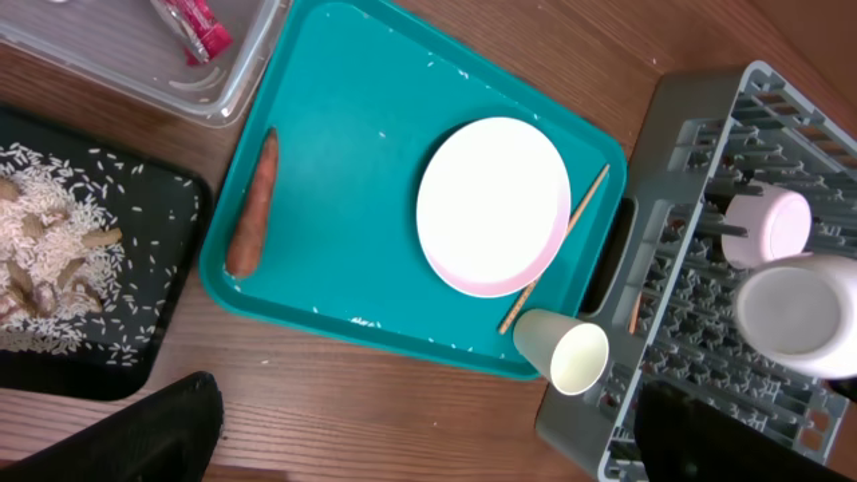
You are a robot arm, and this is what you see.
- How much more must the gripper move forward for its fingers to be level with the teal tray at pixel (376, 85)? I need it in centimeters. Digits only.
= 35.1
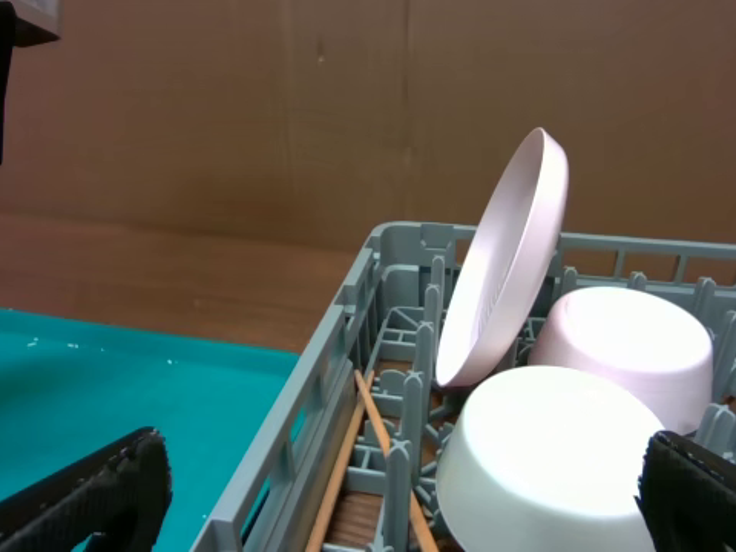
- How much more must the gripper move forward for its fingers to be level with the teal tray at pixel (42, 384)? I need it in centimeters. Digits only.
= 24.6
